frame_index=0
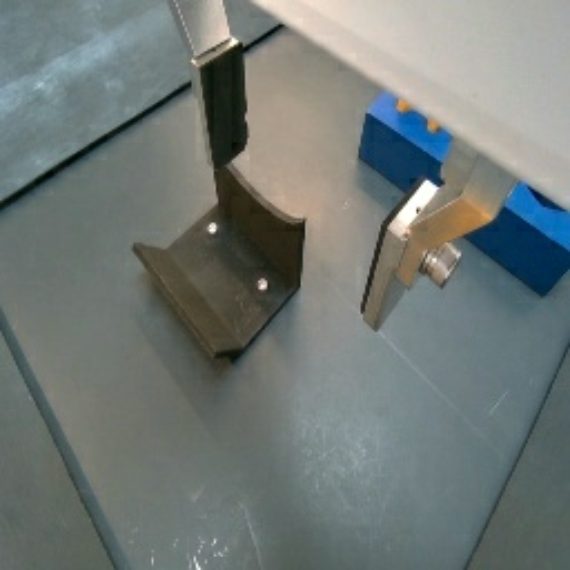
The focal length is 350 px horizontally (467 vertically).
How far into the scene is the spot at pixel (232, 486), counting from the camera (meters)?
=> 0.267
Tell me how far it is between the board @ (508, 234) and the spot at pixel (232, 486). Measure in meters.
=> 0.311
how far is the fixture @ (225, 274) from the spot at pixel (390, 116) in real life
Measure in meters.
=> 0.224
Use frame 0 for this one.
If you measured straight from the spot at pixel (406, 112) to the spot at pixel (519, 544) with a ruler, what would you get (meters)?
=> 0.317
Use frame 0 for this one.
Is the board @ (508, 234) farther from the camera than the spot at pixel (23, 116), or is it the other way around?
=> spot at pixel (23, 116)
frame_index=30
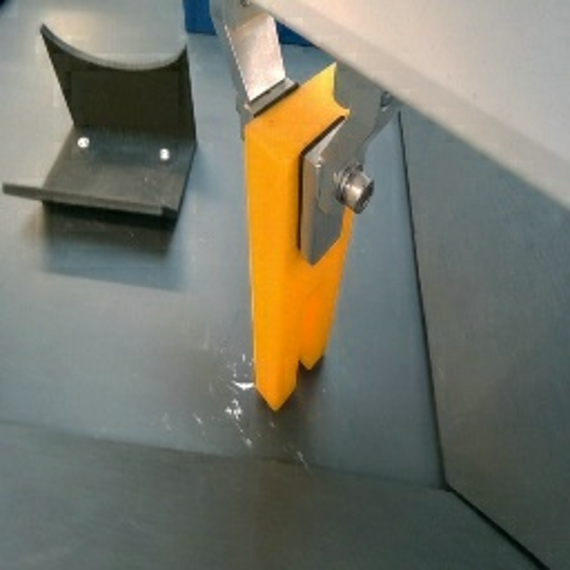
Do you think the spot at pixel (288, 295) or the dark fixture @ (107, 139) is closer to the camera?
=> spot at pixel (288, 295)
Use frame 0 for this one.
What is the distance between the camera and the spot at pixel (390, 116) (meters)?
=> 0.383
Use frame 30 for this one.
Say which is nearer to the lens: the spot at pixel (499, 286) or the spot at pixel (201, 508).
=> spot at pixel (201, 508)
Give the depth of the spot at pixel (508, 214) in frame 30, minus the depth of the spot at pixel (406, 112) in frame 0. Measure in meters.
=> -0.143
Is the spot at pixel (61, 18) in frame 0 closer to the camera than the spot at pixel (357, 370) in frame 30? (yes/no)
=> no
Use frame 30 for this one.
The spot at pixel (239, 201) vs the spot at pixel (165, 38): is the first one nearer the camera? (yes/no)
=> yes
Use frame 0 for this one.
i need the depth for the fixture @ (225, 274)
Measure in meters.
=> 0.343
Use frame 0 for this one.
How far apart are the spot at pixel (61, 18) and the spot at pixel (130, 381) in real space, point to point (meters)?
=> 0.342
